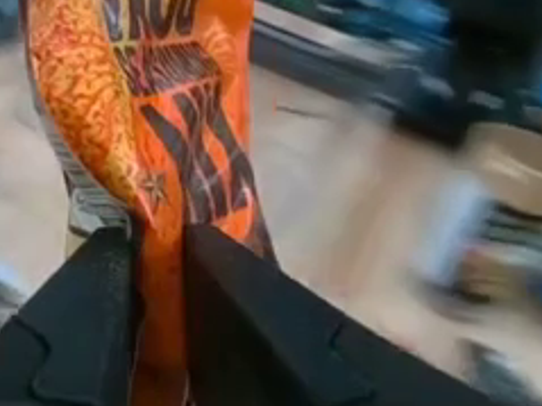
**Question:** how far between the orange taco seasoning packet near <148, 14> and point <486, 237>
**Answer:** ~393mm.

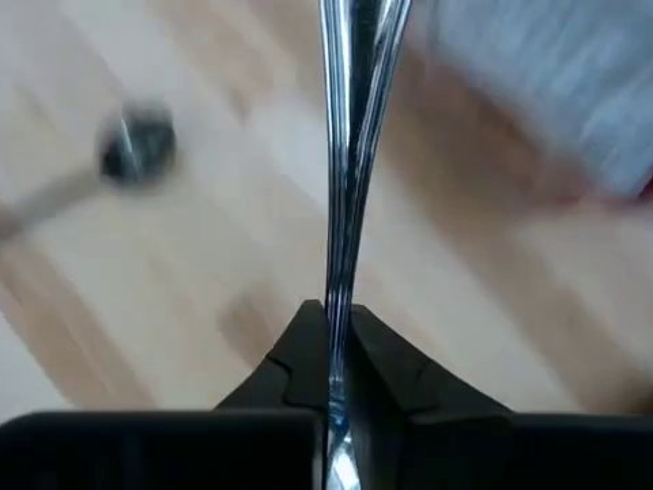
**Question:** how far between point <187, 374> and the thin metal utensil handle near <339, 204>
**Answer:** ~186mm.

